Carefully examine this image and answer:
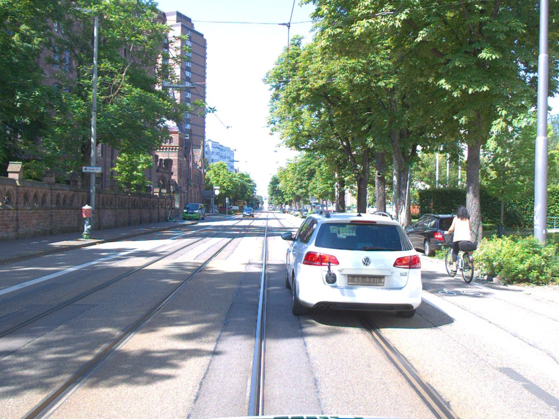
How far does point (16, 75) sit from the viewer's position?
24694 millimetres

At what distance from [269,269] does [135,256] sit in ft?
16.7

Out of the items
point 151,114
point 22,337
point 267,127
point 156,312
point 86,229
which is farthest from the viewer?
point 267,127

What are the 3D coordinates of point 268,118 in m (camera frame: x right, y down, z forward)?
(-0.93, -7.38, 48.15)

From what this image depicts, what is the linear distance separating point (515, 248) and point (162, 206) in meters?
41.1

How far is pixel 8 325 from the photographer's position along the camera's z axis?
7.10m

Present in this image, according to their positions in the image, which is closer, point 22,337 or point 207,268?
point 22,337

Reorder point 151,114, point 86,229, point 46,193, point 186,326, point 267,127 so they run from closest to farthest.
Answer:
point 186,326
point 46,193
point 86,229
point 151,114
point 267,127

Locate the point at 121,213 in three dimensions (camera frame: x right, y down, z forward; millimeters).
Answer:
(-10224, 244, 36553)

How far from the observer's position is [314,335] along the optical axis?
678 centimetres

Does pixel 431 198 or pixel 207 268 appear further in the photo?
pixel 431 198

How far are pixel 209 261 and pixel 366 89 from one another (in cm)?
1317

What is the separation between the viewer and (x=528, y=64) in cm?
1463

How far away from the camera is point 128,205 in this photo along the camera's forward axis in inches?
1547

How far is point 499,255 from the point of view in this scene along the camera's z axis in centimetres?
1290

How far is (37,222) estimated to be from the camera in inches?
933

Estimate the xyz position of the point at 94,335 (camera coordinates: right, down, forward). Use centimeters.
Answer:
(-215, 139, 658)

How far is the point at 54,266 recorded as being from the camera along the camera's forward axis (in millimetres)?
13991

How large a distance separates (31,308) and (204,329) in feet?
9.72

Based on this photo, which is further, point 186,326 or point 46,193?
point 46,193

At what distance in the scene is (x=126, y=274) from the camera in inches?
489

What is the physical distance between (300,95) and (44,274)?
22.3 m

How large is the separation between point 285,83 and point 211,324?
29544mm
